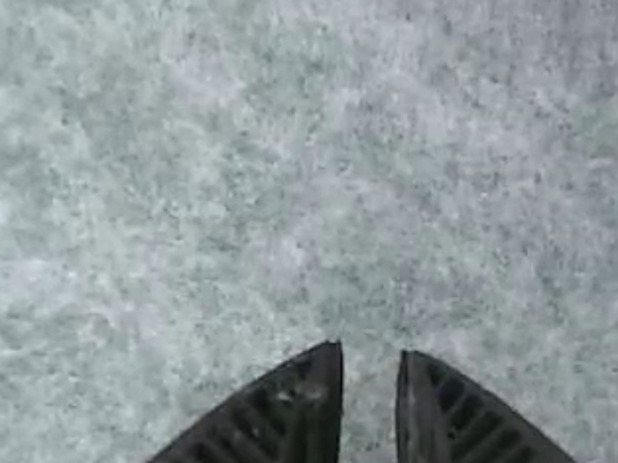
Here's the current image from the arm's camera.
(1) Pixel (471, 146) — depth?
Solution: It's 0.208 m away.
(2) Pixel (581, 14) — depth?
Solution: It's 0.211 m away.
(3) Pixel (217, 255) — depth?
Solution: It's 0.202 m away.
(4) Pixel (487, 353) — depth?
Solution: It's 0.206 m away.
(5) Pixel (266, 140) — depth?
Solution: It's 0.204 m away.
